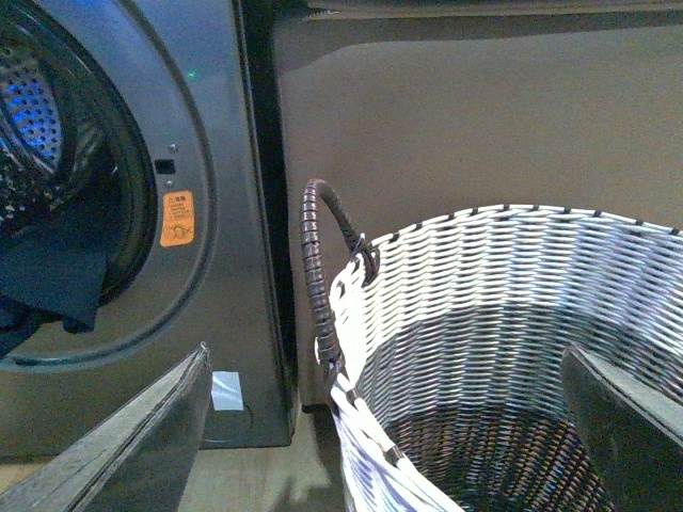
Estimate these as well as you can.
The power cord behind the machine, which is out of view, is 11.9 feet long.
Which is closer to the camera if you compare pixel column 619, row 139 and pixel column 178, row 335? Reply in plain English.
Pixel column 619, row 139 is nearer.

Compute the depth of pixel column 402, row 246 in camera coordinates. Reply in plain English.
It's 37.2 centimetres away.

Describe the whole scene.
A black and white woven basket with a dark wrapped handle stands on the right, in front of a plain grey-brown surface. On the left is a metallic grey front-loading washing machine with dark blue cloth hanging out of its round opening. Two gripper jaws reach in from the lower left and lower right.

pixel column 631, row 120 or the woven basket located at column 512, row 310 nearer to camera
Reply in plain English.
The closer one is pixel column 631, row 120.

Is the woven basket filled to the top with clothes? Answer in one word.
No

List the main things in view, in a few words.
Washing machine, dark blue cloth, woven basket, gripper jaws

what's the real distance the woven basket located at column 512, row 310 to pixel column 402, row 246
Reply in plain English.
I'd say 18.1 centimetres.

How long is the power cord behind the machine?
11.9 feet

